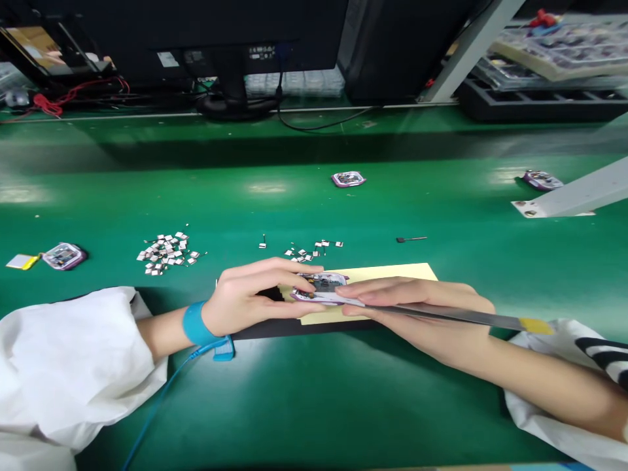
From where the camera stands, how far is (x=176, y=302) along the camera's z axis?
205 mm

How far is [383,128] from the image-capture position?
0.509 meters

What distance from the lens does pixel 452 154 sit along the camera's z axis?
80.9cm

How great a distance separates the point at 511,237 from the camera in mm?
343

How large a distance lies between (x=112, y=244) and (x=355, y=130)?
0.538 meters

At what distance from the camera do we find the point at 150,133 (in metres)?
0.519

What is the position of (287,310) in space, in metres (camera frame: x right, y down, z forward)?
(-0.022, 0.079, 0.159)

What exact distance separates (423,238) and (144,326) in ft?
1.152

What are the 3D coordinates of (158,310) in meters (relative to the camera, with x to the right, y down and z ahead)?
(-0.176, 0.112, 0.197)

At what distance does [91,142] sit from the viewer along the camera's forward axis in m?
0.482

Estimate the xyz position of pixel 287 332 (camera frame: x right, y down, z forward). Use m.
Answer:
(-0.029, 0.132, 0.204)

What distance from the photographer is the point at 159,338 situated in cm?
14.7

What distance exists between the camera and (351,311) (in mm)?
153

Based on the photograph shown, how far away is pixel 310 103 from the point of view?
0.545 metres
